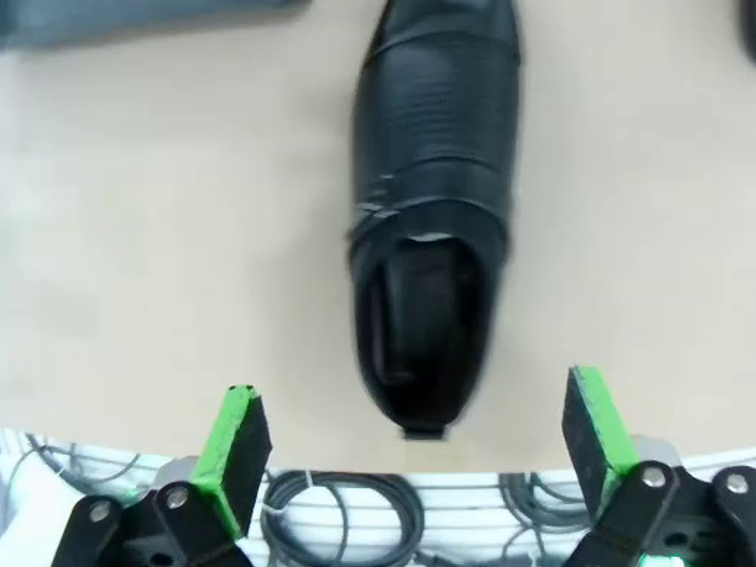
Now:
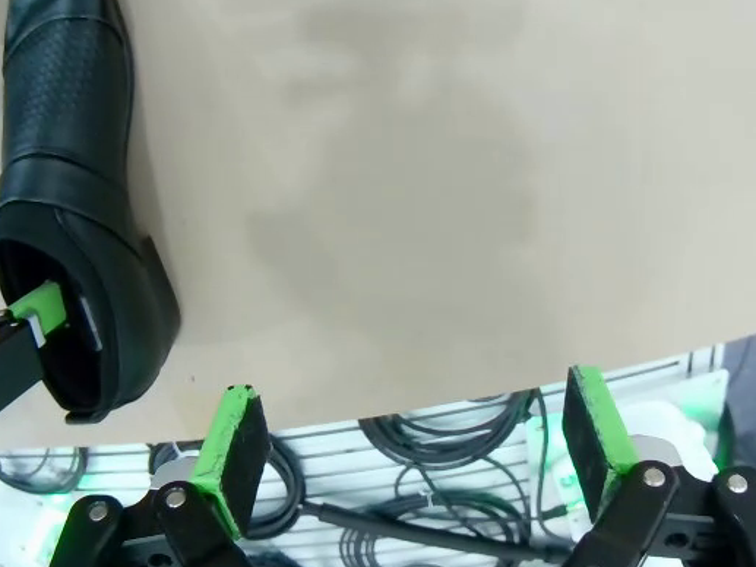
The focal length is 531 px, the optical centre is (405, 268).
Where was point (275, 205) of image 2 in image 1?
[586, 266]
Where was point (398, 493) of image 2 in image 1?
[505, 553]
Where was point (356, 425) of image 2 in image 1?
[493, 483]
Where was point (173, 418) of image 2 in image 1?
[398, 450]
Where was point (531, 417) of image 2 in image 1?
hidden
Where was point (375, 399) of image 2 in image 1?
hidden
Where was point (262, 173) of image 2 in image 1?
[584, 235]
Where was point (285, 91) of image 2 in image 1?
[622, 172]
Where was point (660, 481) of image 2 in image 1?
on the gripper
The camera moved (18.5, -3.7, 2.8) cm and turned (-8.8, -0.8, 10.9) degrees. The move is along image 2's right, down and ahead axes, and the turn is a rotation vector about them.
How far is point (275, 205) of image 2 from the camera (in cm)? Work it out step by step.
Same point in image 1: (586, 266)
Lens distortion: small
Corrected for the turn = (586, 266) rotated by (8.8, 0.8, -10.9) degrees = (586, 148)
Parallax in x = 586 - 275 = 311 px
Pixels from centre = 586 - 405 = 181 px
Depth = (focal length * move right - pixels from centre * move ahead) / parallax = (531 * 18.5 - 181 * 2.8) / 311 = (9823.5 - 506.8) / 311 = 9316.7 / 311 = 30.0 cm
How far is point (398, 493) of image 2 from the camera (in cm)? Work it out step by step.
Same point in image 1: (505, 553)
Lens distortion: too large to triangulate
Estimated depth ≈ 56.2 cm
